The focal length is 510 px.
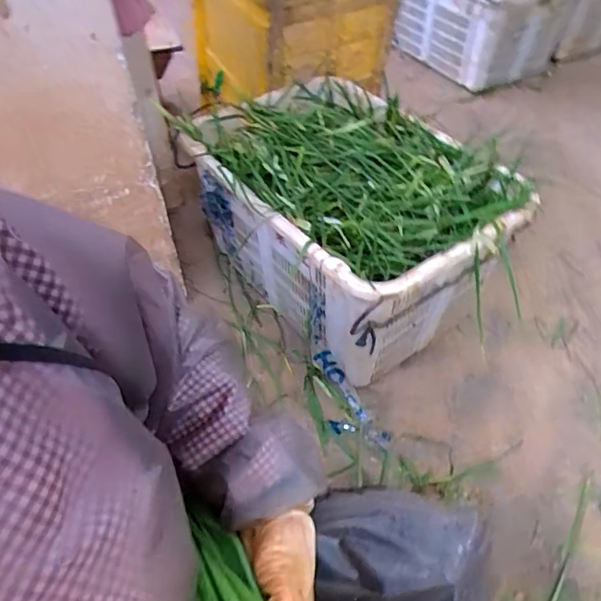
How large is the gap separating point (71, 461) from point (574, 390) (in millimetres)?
1125

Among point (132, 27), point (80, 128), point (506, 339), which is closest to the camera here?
point (80, 128)

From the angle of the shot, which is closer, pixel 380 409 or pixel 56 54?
pixel 56 54

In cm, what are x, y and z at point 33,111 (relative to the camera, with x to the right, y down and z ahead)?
(-46.8, -33.1, 90.1)

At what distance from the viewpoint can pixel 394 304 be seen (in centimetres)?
88.7

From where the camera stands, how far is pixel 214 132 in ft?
3.88

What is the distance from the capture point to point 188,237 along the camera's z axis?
59.83 inches

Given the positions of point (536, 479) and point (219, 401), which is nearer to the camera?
point (219, 401)

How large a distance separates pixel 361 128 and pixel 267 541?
908 millimetres

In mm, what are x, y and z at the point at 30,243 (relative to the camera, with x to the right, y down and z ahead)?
(-126, -27, 241)

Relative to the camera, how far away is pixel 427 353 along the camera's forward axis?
1176 mm

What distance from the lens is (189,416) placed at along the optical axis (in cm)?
42.7

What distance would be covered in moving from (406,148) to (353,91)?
0.978 ft

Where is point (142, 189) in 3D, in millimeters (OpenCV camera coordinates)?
(-313, -221, 1021)

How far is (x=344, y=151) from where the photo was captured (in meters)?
1.02

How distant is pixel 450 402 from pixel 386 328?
0.959 ft

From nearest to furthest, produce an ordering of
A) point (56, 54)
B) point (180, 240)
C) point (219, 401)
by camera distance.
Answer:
point (219, 401)
point (56, 54)
point (180, 240)

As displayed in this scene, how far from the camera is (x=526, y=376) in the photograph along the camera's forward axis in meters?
1.12

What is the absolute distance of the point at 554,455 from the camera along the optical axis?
102.3 cm

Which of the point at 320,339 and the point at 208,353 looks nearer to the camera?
the point at 208,353

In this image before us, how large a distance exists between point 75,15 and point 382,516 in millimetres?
787

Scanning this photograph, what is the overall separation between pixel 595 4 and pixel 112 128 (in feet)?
6.62

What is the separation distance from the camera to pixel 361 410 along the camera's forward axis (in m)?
1.09
